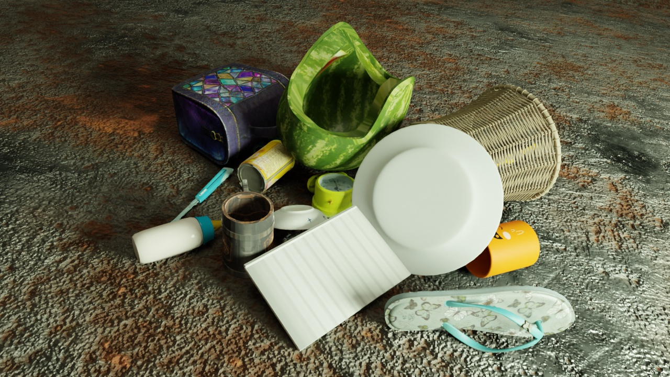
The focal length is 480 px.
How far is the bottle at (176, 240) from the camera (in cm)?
74.8
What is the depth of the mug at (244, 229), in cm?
73.8
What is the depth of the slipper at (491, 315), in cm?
65.0
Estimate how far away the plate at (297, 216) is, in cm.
80.0
